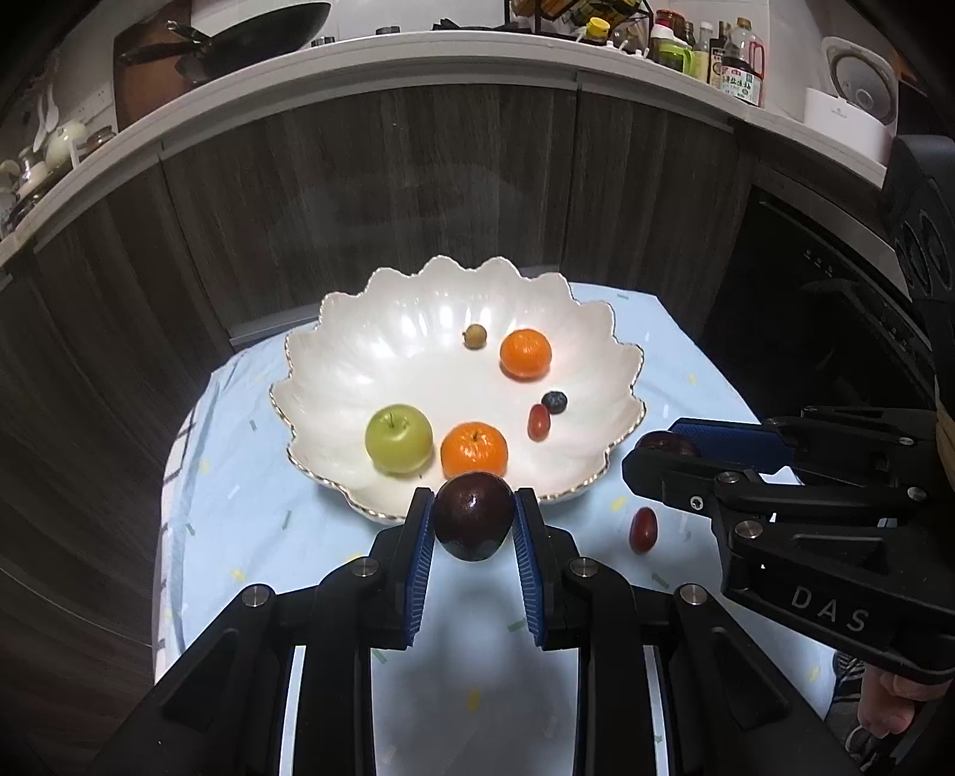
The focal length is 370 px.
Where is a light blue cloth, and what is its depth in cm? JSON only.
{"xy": [251, 514], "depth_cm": 24.3}
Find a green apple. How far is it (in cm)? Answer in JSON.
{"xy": [397, 439], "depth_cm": 24.2}
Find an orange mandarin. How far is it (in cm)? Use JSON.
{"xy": [473, 451], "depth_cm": 24.1}
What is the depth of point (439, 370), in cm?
34.3
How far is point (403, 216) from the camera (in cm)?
46.8
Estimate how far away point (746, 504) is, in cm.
7.3
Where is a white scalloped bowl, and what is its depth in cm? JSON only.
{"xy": [335, 359], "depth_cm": 31.2}
